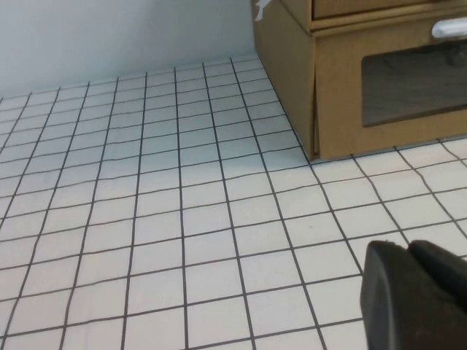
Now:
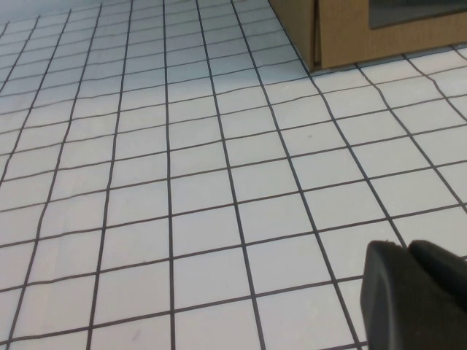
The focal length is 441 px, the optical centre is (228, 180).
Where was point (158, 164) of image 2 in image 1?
[174, 251]
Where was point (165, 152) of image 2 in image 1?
[179, 239]
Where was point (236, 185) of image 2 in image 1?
[245, 275]
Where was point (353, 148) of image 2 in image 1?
[350, 241]
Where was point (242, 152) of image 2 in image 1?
[250, 241]
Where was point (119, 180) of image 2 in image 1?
[138, 267]
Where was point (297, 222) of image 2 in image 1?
[300, 316]
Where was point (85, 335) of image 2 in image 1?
out of view
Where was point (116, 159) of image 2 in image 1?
[135, 244]
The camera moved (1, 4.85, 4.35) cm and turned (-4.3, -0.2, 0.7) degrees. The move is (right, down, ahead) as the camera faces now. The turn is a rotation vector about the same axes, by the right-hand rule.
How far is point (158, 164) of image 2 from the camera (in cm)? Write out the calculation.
In image 1: (174, 251)
Lens distortion: small
Corrected for the turn = (174, 251) rotated by (4.3, 0.2, -0.7) degrees = (177, 218)
Disparity in y = 218 - 164 = 54 px
Pixels from centre = 218 - 180 = 38 px
Depth = (focal length × move down - pixels from centre × move ahead) / disparity = (441 × 4.85 - 38 × 4.35) / 54 = (2138.85 - 165.3) / 54 = 1973.55 / 54 = 36.5 cm
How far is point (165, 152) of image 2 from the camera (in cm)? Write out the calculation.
In image 1: (179, 239)
Lens distortion: small
Corrected for the turn = (179, 239) rotated by (4.3, 0.2, -0.7) degrees = (181, 206)
Disparity in y = 206 - 152 = 54 px
Pixels from centre = 206 - 180 = 26 px
Depth = (focal length × move down - pixels from centre × move ahead) / disparity = (441 × 4.85 - 26 × 4.35) / 54 = (2138.85 - 113.1) / 54 = 2025.75 / 54 = 37.5 cm
